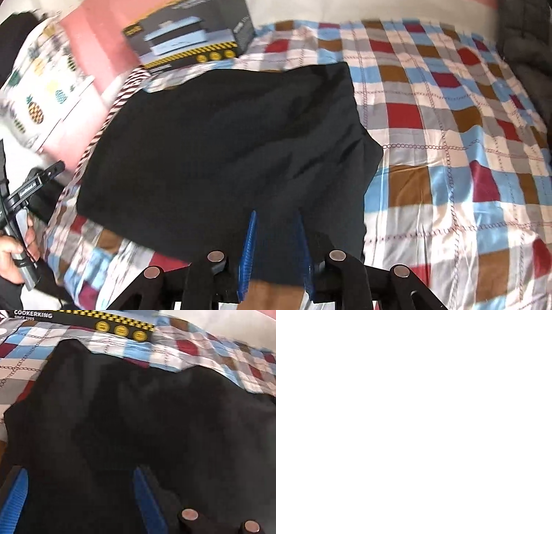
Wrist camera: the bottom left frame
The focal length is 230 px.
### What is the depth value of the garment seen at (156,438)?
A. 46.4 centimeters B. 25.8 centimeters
B

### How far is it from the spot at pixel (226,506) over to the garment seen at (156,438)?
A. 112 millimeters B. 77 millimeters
A

